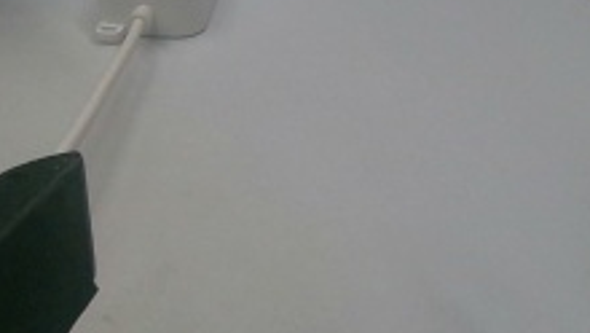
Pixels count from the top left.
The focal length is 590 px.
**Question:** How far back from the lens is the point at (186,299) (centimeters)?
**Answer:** 21.5 cm

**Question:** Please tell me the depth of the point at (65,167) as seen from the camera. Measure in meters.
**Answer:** 0.084 m

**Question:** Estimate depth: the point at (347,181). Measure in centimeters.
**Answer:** 26.9 cm

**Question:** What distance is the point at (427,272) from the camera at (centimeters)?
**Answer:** 23.0 cm

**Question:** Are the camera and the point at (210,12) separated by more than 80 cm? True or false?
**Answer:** false

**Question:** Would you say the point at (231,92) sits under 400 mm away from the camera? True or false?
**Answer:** true

